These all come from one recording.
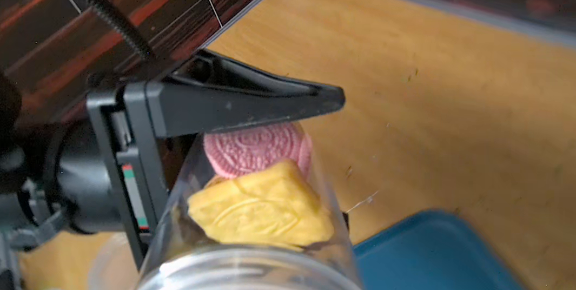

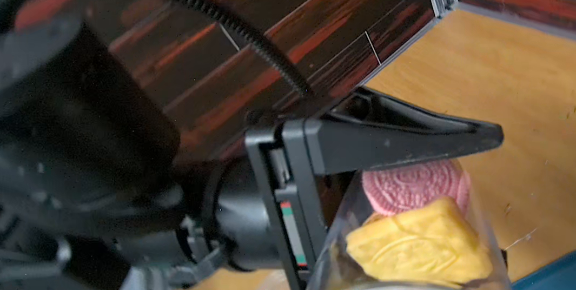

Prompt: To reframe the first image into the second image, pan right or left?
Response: left

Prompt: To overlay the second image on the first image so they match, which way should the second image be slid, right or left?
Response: left

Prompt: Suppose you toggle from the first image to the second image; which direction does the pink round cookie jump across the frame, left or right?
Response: right

